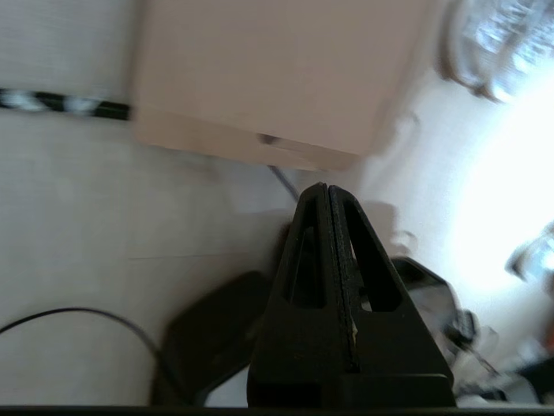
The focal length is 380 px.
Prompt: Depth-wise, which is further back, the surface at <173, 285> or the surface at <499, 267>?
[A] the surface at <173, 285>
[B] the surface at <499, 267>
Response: [B]

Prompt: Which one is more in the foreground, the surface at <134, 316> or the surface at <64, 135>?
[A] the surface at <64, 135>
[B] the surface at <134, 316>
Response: [A]

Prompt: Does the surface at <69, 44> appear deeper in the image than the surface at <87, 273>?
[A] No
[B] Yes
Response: [A]

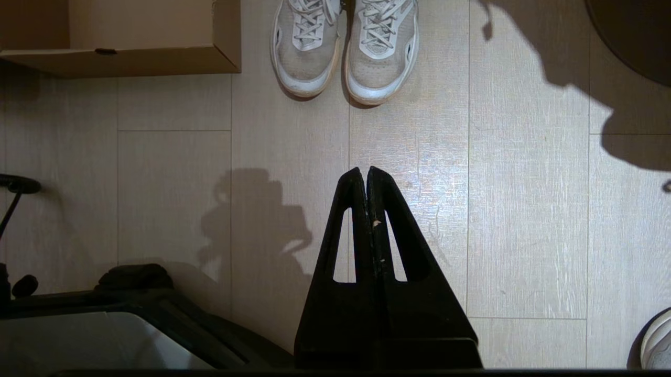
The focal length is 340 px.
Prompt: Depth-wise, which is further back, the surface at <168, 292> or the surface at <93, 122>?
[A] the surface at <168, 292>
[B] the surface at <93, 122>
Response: [B]

